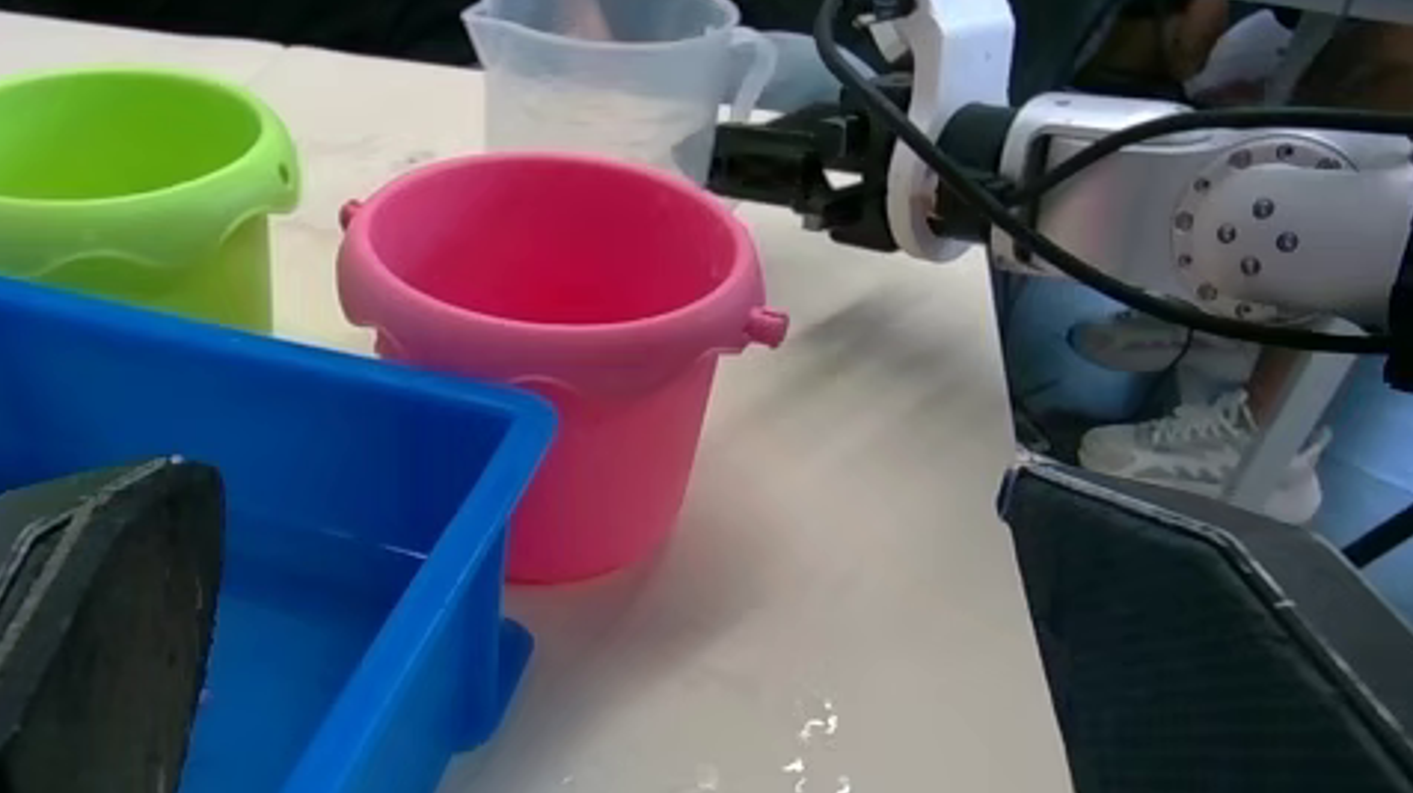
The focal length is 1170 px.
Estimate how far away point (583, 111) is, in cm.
43.5
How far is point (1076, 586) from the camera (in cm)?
9.0
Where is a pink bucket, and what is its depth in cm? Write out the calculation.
Pixel: (589, 280)
Edges: (476, 159), (684, 495)
Span in the image = sqrt((684 - 476)**2 + (495 - 159)**2) = 395 px
True span ~ 12.0 cm
Depth = focal length * true span / span in the image = 1170 * 12.0 / 395 = 35.5 cm
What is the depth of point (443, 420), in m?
0.281
